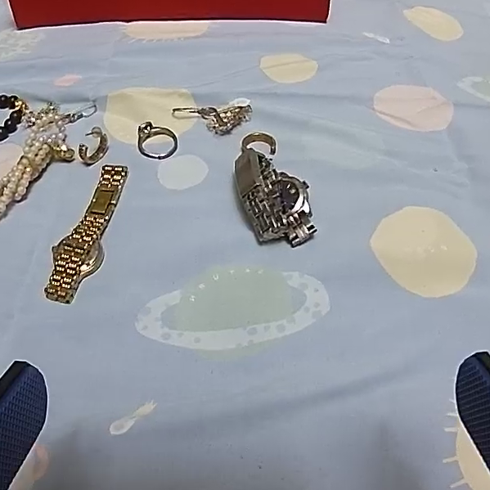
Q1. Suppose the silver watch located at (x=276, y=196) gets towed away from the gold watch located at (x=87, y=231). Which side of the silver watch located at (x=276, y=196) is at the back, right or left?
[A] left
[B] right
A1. A

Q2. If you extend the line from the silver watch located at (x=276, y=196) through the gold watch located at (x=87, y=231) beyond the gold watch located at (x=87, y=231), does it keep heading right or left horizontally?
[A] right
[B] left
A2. B

